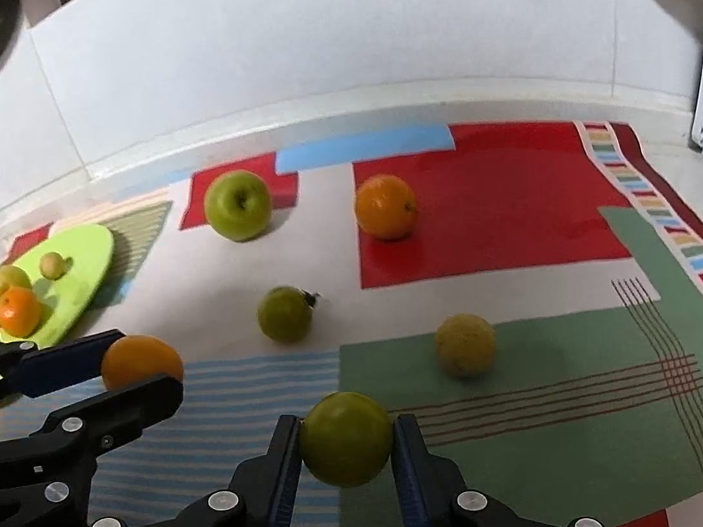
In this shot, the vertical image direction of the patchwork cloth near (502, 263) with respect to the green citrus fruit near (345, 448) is up.
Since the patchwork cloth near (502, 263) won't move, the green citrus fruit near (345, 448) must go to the right in the image to meet it.
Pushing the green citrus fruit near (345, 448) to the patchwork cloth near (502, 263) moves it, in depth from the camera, farther
